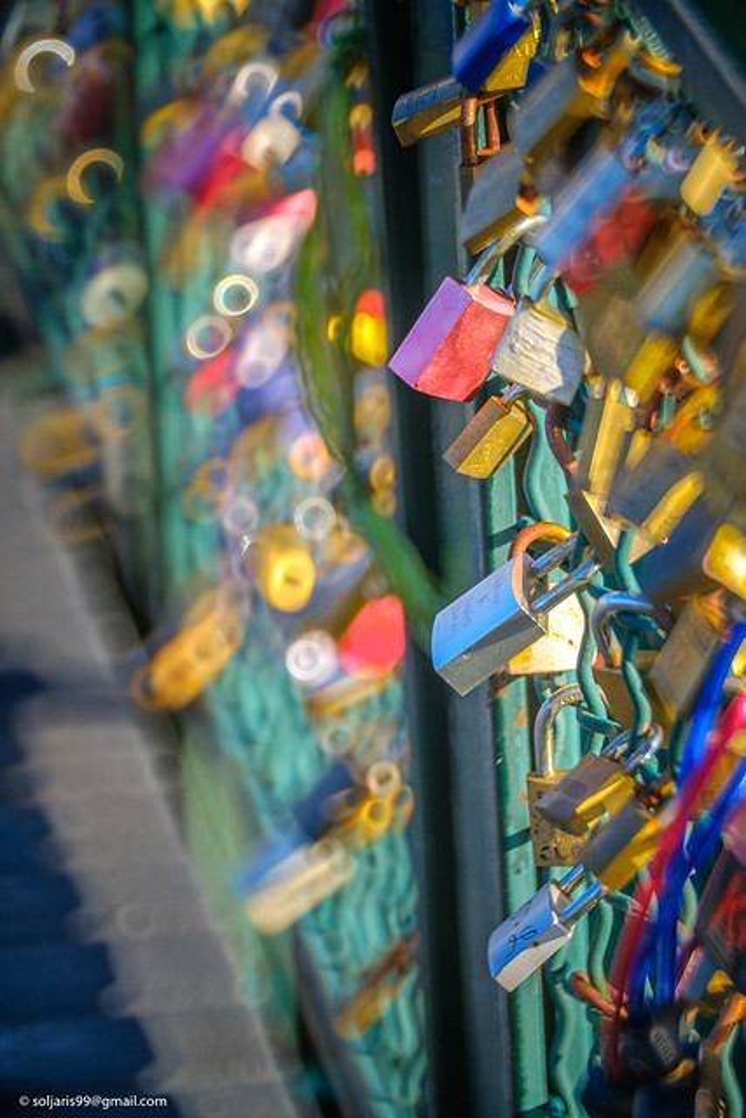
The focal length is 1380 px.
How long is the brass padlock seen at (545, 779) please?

about 0.059 m

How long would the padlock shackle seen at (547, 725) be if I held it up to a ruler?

about 0.033 m

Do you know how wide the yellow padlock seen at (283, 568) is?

about 0.037 m

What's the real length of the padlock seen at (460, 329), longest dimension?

about 0.064 m

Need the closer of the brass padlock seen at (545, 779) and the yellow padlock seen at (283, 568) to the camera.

the brass padlock

